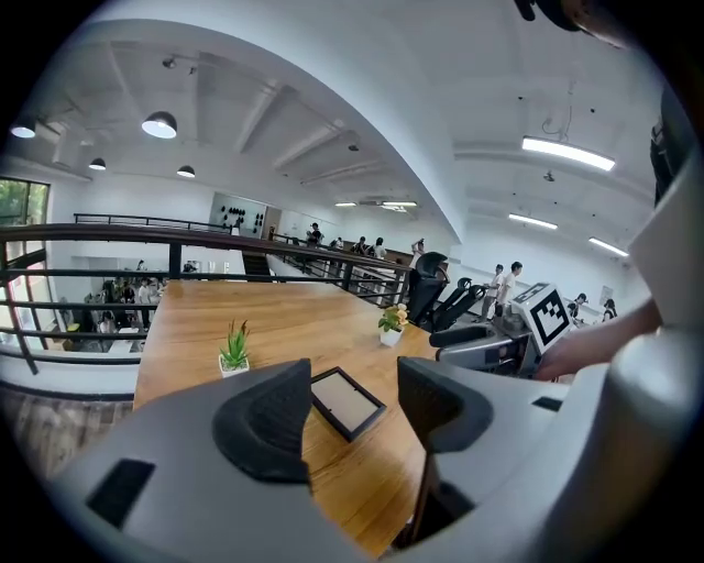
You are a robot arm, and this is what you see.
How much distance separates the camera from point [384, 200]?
Looks like 206.8 in.
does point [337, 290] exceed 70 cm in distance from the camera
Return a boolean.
true
